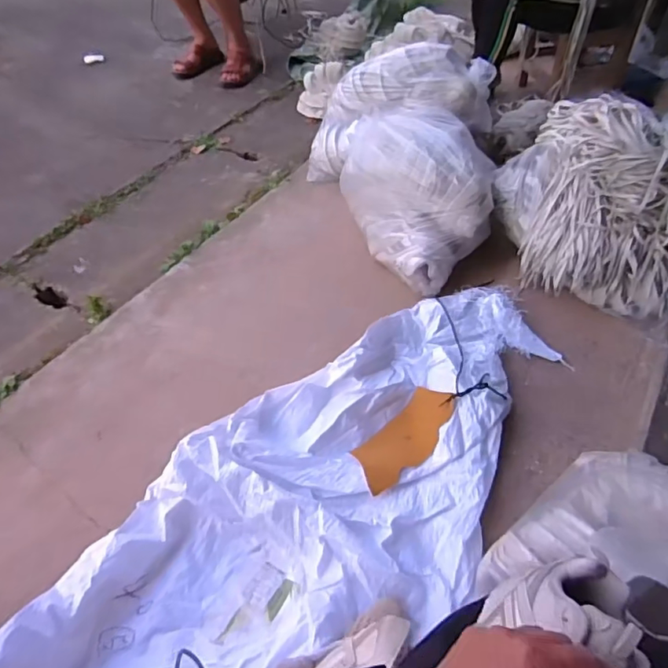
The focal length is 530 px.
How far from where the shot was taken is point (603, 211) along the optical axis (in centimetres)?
114.1

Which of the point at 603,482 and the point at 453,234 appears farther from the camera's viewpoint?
the point at 453,234

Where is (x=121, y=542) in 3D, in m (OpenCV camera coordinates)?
(-0.333, 0.329, 0.861)

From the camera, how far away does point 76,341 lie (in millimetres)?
1304

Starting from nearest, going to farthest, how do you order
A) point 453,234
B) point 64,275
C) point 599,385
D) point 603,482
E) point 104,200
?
point 603,482 < point 599,385 < point 453,234 < point 64,275 < point 104,200

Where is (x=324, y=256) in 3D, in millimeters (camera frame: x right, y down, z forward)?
(-22, -207, 1409)

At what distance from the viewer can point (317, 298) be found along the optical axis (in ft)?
4.169

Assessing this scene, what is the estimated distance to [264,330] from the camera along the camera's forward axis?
1.237m

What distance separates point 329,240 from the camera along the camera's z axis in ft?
4.796

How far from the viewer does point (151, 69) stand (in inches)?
94.73

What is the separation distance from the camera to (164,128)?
2062 millimetres

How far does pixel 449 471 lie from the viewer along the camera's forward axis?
0.938m

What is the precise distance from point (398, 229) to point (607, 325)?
0.543m

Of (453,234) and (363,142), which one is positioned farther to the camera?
(363,142)

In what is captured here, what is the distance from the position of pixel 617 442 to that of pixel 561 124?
783mm

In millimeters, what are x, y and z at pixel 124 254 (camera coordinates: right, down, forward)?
(-589, -228, 1544)

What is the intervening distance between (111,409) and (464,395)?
73.3 cm

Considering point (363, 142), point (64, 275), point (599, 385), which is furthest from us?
point (64, 275)

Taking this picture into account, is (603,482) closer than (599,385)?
Yes

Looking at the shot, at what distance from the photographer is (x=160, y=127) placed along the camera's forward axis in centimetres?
206.2

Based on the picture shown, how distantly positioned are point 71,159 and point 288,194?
2.686 feet

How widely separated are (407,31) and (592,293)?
1577mm

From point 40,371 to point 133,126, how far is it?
121.0 centimetres
